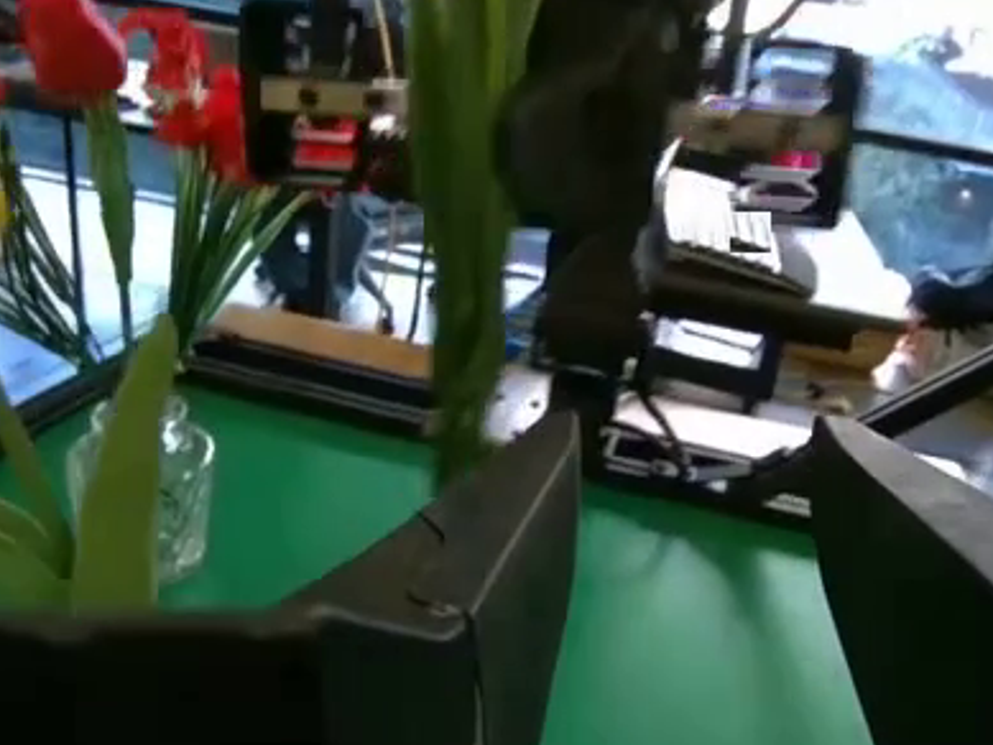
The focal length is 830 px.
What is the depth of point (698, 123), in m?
0.237
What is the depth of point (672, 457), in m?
0.660
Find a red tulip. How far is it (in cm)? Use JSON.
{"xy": [72, 39], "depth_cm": 29.2}
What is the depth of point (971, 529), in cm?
7.2
